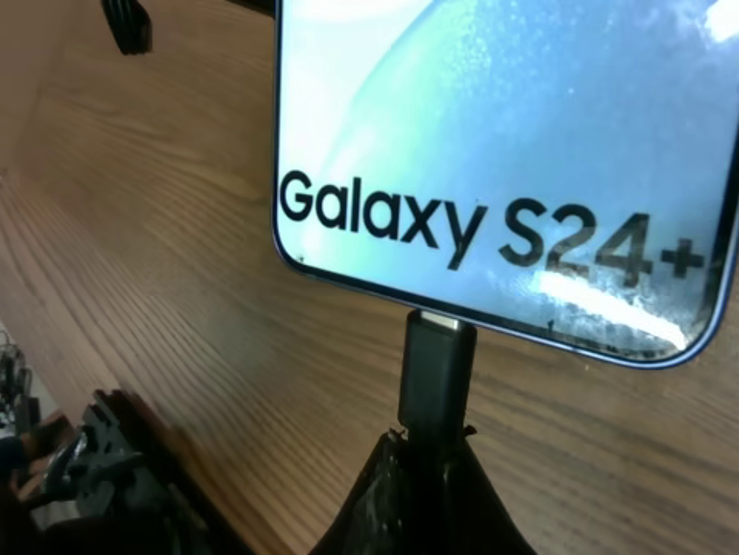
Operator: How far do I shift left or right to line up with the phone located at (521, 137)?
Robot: Right: 0.012m
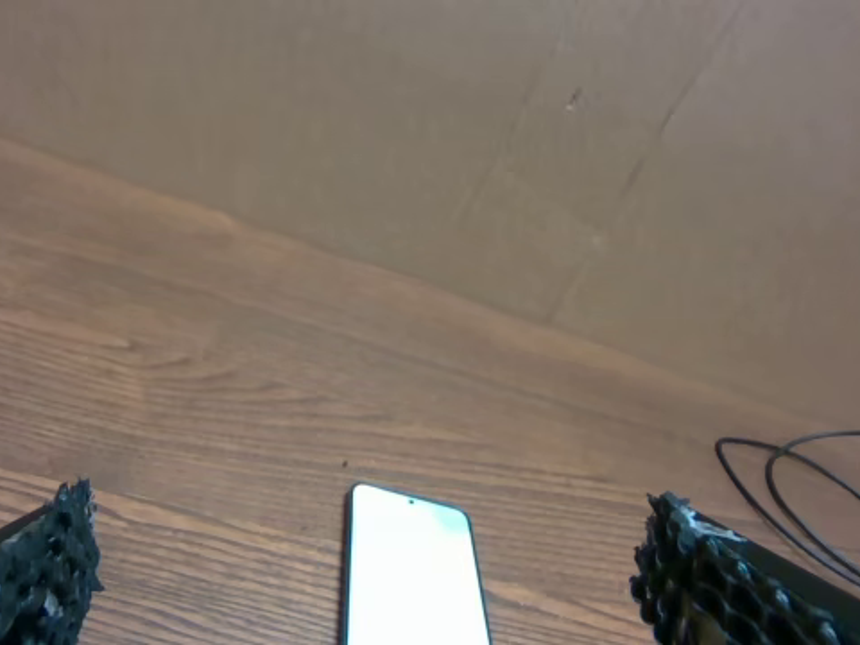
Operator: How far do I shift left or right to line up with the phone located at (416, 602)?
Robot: Right: 0.020m
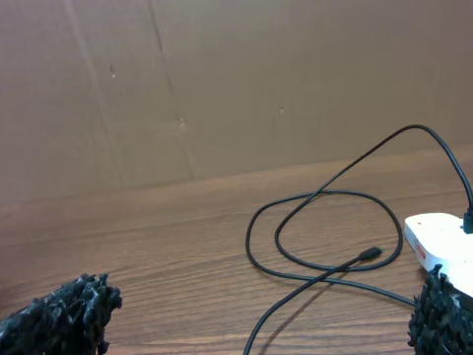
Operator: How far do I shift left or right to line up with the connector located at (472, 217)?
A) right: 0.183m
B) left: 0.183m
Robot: A)
